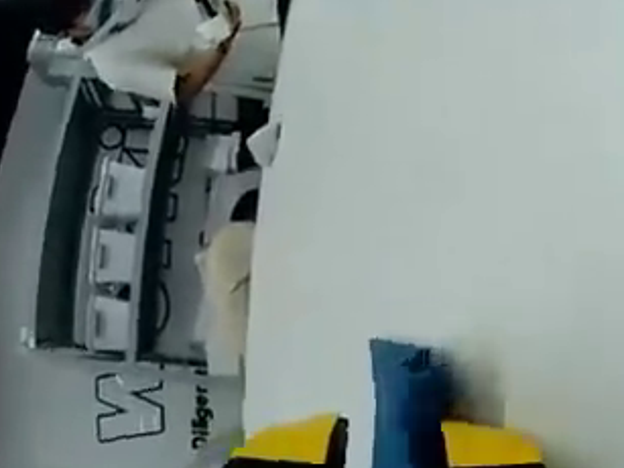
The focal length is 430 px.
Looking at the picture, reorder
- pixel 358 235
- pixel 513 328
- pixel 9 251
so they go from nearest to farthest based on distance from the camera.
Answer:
pixel 513 328 → pixel 358 235 → pixel 9 251

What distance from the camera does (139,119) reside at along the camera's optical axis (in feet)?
8.800

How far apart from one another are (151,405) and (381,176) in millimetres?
2700

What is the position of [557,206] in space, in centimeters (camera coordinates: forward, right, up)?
(9.2, 6.0, 0.7)

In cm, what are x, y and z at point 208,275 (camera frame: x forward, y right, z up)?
(148.8, -36.8, -14.7)

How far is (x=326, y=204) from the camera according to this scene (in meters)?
0.335

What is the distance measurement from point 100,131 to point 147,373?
1580 millimetres

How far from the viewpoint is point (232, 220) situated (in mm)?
1521

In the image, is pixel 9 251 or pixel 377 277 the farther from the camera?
pixel 9 251

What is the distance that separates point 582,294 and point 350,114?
23.7 centimetres

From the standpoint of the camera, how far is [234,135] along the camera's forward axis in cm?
248.5

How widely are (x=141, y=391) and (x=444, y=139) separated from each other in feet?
9.034

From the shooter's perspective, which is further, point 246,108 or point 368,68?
point 246,108

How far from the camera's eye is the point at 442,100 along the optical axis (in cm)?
15.9

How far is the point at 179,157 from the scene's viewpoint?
2715mm

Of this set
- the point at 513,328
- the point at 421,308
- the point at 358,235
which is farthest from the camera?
the point at 358,235

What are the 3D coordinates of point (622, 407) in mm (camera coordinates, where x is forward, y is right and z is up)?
(64, 61, -36)

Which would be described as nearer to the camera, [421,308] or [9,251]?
[421,308]

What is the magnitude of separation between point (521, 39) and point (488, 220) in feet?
0.188

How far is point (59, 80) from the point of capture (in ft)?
7.537

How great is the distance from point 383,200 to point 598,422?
15.7 cm

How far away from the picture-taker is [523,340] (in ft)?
0.327

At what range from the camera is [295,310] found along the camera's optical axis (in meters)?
0.426
